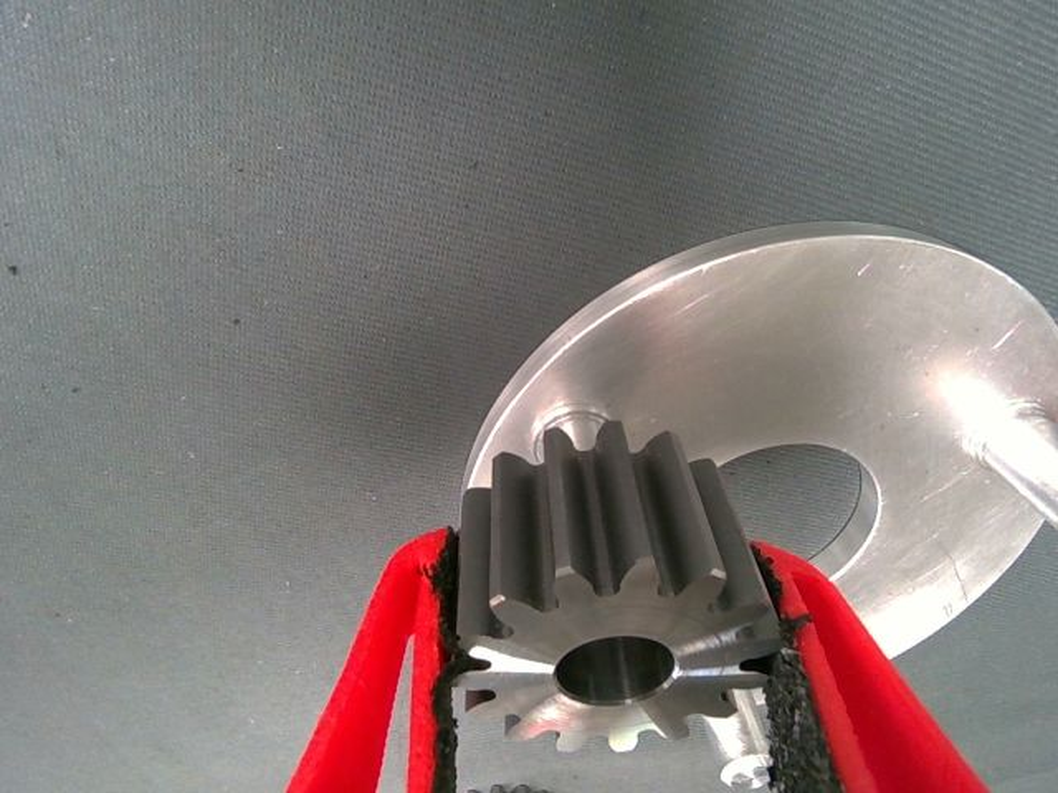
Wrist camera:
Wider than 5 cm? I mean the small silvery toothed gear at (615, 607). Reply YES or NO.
NO
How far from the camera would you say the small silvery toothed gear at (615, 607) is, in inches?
2.9 in
